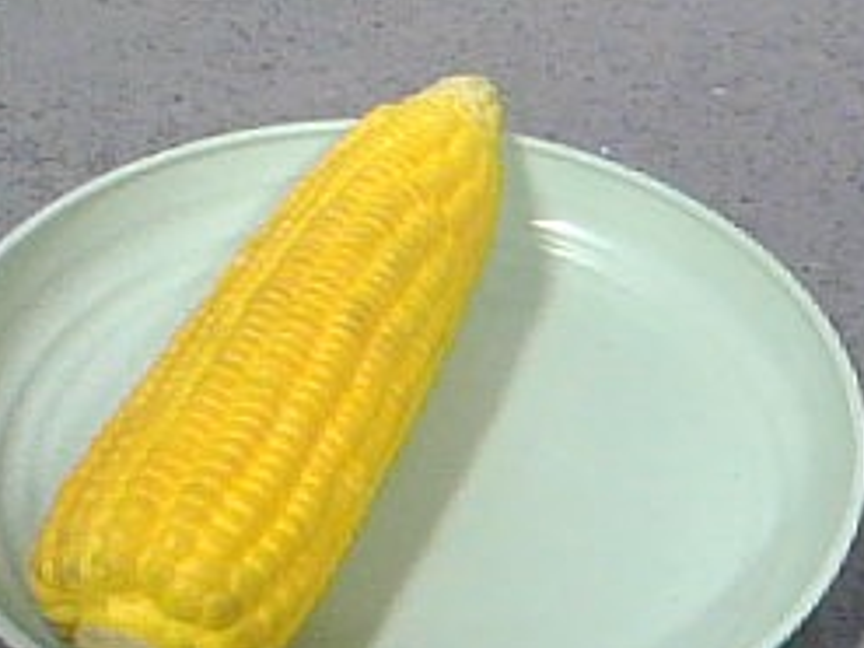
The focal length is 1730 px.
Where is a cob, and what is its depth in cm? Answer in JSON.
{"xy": [204, 523], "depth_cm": 30.5}
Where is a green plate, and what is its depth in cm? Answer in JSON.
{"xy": [617, 513], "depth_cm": 36.9}
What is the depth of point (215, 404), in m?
0.321
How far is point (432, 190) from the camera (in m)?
0.374
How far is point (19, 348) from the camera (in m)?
0.371
